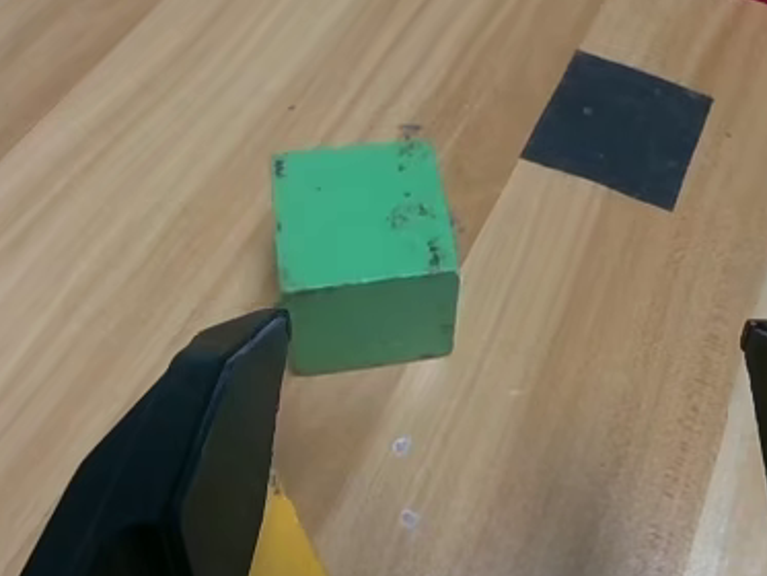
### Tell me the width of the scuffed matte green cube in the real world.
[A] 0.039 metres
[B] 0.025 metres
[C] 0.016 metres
[A] 0.039 metres

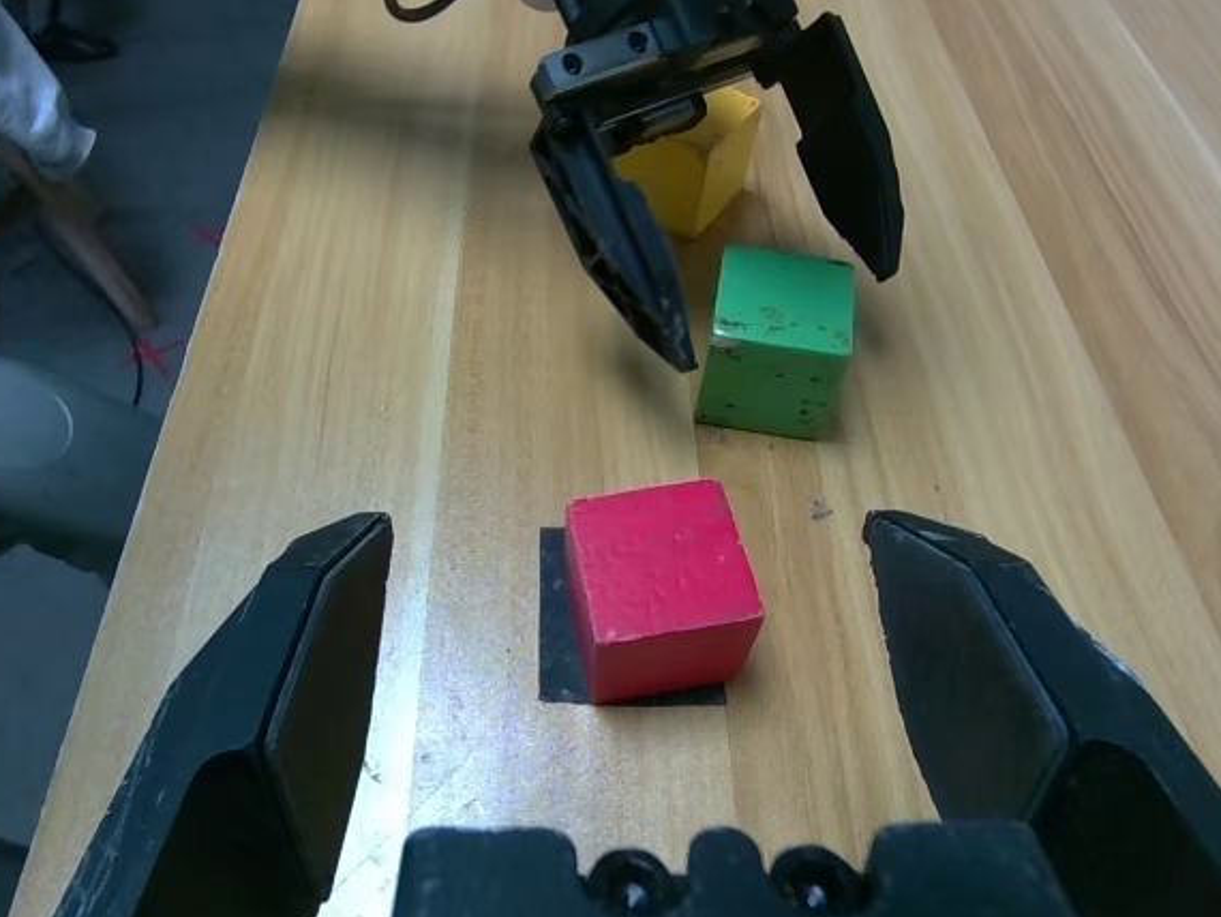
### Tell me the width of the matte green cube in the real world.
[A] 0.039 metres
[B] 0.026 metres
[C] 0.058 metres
[A] 0.039 metres

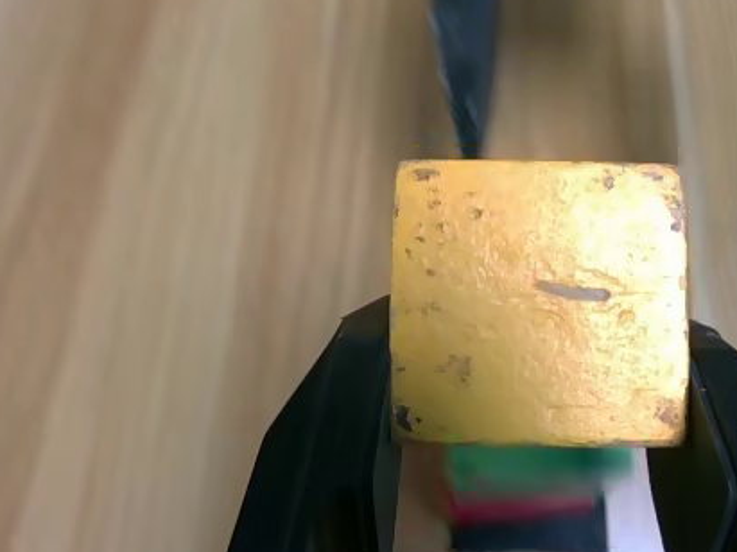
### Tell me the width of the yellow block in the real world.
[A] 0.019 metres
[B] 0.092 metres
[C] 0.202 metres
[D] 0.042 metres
[D] 0.042 metres

